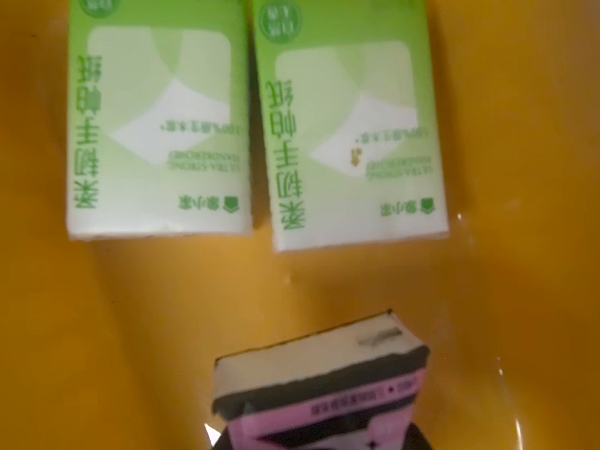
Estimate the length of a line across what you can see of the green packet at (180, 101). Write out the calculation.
Physical size ≈ 4.9 cm
Opposite edges: (68, 103), (248, 100)
Size in pixels = √((248 - 68)² + (103 - 100)²) = 180 px
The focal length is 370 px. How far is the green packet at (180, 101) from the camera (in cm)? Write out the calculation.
Distance = focal length × physical size / size in pixels = 370 × 4.9 / 180 = 10.1 cm
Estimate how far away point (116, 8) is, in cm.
10.2
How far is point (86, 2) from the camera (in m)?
0.102
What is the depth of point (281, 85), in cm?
10.5
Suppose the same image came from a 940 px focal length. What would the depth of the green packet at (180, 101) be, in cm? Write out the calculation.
Distance = focal length × physical size / size in pixels = 940 × 4.9 / 180 = 25.6 cm
